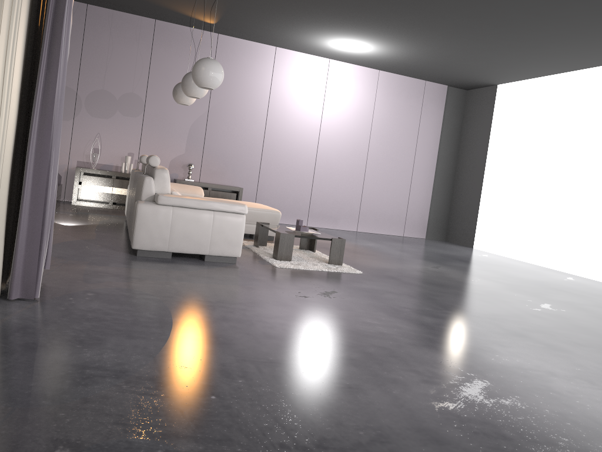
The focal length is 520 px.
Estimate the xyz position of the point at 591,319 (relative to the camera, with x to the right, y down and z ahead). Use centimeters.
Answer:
(239, 98, 428)

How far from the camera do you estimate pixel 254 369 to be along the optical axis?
2.19m

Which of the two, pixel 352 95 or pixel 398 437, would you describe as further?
pixel 352 95

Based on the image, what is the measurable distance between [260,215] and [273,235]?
1.03 ft

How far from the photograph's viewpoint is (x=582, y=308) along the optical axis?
189 inches

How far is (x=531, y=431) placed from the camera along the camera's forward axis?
195 cm

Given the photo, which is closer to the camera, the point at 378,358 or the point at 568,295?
the point at 378,358

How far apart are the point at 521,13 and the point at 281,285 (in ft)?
14.0

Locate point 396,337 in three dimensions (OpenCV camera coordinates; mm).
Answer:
(545, 782, 2970)

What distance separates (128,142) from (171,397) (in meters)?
6.96

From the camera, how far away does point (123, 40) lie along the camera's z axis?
26.4 ft

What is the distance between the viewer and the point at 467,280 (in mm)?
5521

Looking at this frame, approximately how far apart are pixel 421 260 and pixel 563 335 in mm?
3132

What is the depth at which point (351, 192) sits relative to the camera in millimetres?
9572

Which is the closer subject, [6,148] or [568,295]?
[6,148]

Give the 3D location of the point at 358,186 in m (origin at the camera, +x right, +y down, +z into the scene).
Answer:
(1.07, -0.26, 9.61)

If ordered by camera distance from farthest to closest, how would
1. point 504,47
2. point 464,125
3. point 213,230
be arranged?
point 464,125, point 504,47, point 213,230

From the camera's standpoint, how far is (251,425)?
1700 mm

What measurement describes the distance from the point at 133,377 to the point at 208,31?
7.41m

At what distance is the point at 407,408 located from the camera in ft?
6.60

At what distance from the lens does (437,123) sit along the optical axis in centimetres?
1006

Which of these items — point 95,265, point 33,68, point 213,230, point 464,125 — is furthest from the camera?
point 464,125

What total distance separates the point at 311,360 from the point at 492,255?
7.00 metres
